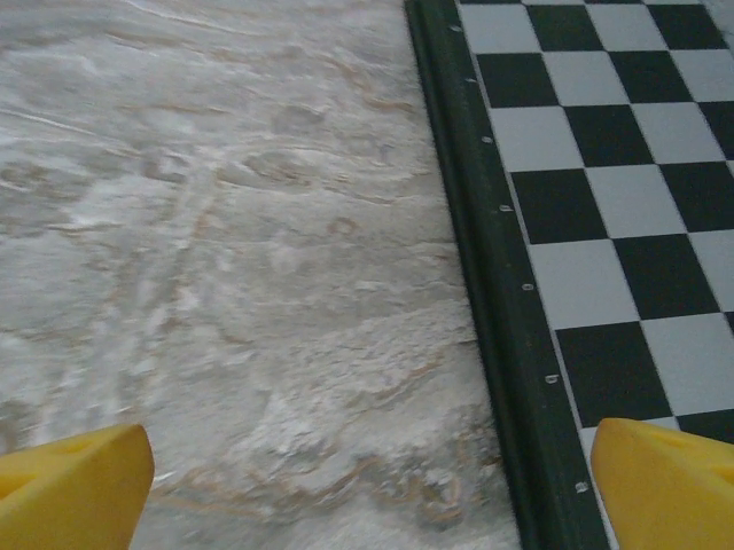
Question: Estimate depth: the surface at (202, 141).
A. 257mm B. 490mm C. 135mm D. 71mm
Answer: A. 257mm

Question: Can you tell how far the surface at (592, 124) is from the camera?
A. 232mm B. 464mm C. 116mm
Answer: A. 232mm

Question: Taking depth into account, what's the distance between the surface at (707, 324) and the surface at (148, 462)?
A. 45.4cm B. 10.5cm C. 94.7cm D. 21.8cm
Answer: D. 21.8cm

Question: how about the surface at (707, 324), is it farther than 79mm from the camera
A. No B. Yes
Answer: B. Yes

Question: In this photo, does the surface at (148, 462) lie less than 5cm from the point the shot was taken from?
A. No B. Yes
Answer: A. No

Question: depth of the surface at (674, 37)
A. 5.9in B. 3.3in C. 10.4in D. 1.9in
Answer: C. 10.4in

